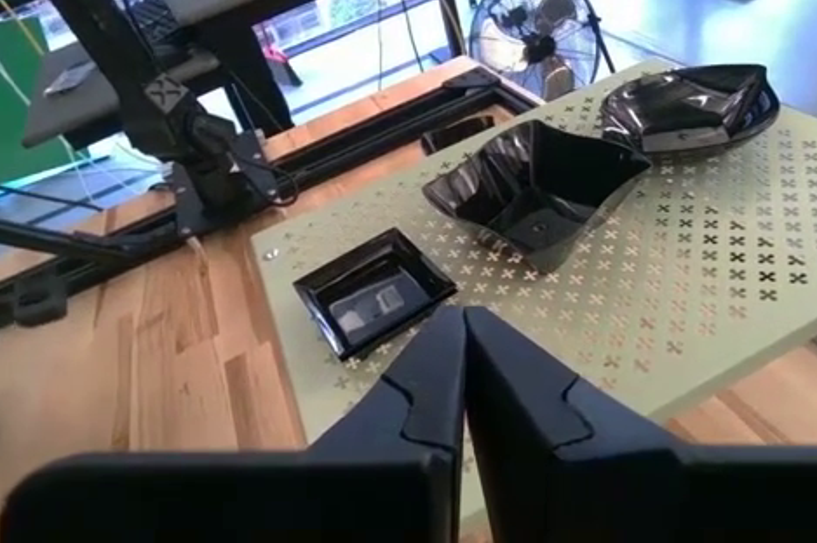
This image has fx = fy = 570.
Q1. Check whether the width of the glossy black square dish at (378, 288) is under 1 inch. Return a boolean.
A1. False

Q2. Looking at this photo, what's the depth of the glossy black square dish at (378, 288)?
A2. The camera is 28.2 centimeters from the glossy black square dish at (378, 288).

